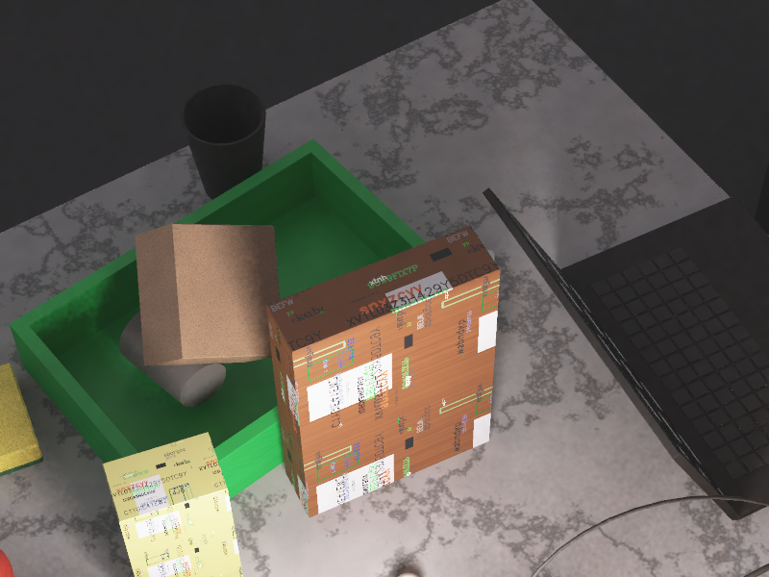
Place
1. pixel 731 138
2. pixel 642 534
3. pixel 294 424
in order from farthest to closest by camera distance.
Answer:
pixel 731 138, pixel 642 534, pixel 294 424

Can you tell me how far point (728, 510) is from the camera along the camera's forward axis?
1.55 metres

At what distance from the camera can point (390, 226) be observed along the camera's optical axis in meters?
1.71

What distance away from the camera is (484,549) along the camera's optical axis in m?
1.57

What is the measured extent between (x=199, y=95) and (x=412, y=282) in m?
0.47

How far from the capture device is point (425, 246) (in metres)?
1.44

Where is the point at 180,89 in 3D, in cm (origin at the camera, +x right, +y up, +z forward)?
(-36.1, 35.1, 295.1)

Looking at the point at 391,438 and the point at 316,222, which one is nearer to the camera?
the point at 391,438

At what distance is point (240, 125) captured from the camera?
71.76 inches

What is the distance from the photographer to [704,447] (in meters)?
1.62

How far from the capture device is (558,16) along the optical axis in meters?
3.05

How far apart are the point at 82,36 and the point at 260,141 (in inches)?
53.97

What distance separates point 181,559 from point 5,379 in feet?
0.98

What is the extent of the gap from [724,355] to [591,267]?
0.554 feet

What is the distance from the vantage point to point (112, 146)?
2.87m

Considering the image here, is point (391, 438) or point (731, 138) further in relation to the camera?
point (731, 138)

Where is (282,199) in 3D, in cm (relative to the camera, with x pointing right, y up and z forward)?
(-11.0, 9.6, 179.5)
